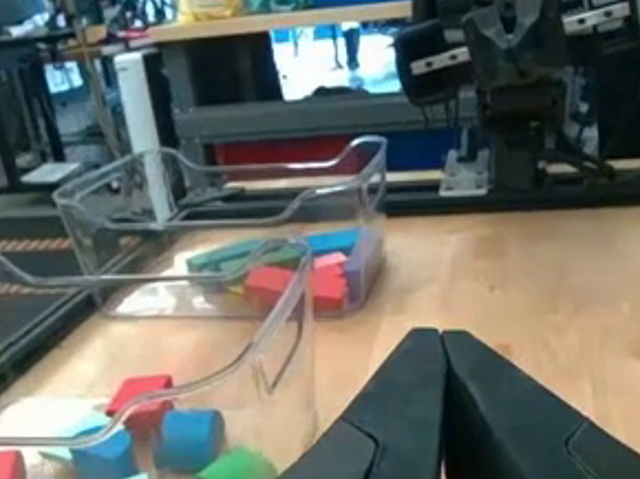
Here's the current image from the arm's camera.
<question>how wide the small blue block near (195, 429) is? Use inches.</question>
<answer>1.0</answer>
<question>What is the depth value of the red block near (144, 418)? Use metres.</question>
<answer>0.294</answer>
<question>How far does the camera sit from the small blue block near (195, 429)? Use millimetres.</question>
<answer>300</answer>
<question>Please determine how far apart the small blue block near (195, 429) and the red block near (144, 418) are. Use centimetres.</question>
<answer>2.1</answer>
